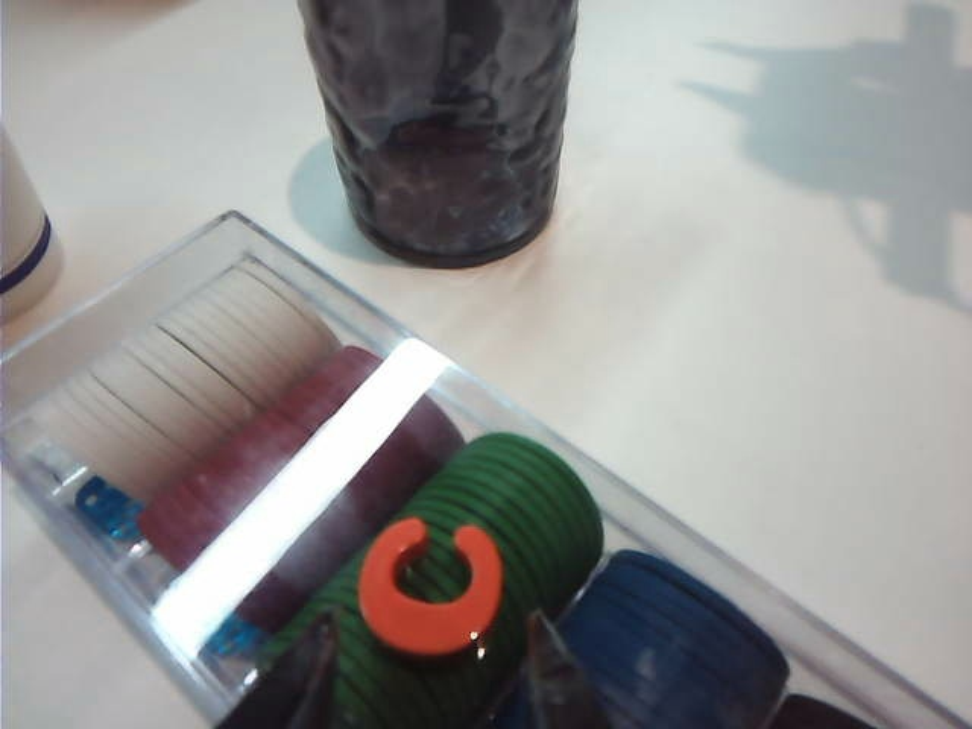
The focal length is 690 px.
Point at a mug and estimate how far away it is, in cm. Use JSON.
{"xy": [439, 122], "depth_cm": 17.9}
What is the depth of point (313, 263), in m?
0.221
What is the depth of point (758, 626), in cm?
12.0
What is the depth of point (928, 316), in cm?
21.1
